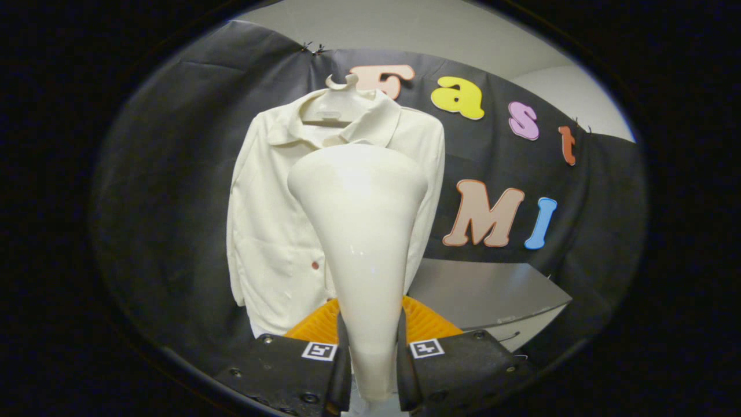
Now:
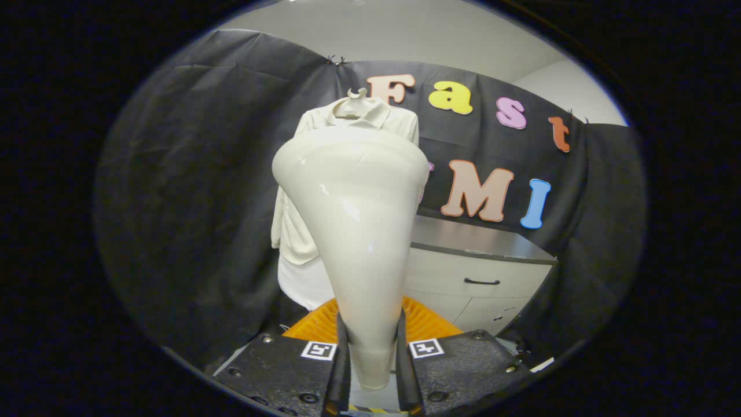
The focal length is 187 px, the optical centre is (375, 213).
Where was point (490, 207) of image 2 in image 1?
[496, 232]
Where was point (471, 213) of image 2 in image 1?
[476, 241]
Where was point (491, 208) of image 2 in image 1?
[497, 233]
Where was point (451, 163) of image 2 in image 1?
[460, 184]
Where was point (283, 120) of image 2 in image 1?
[236, 127]
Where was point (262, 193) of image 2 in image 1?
[217, 230]
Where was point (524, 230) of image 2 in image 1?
[526, 253]
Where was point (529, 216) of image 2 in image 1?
[533, 237]
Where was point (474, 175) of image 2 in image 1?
[484, 197]
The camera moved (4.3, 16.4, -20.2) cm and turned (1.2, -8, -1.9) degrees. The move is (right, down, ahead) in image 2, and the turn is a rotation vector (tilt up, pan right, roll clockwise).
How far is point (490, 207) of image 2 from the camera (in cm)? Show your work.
In image 1: (496, 232)
Lens distortion: too large to triangulate
Depth ≈ 80.1 cm
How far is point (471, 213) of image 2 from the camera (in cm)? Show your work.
In image 1: (476, 241)
Lens distortion: too large to triangulate
Depth ≈ 83.1 cm
